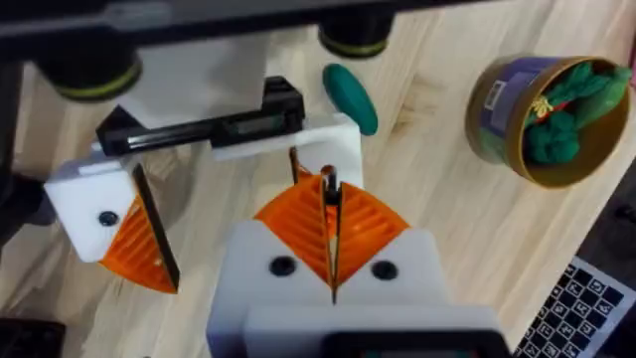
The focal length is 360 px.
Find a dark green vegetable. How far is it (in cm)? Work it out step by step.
Pixel: (350, 95)
Edge pixels: (326, 65), (376, 132)
Apparent size = √((376 − 326)² + (132 − 65)²) = 84 px
True size ≈ 8.9 cm
Depth = focal length × true size / apparent size = 360 × 8.9 / 84 = 38.1 cm
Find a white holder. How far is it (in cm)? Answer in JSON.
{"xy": [333, 140], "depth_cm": 21.3}
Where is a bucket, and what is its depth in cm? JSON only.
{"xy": [502, 103], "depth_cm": 38.9}
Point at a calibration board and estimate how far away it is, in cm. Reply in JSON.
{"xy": [586, 308], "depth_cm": 136.1}
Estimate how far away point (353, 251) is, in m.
0.147
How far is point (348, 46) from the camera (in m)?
0.091
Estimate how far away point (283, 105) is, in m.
0.190
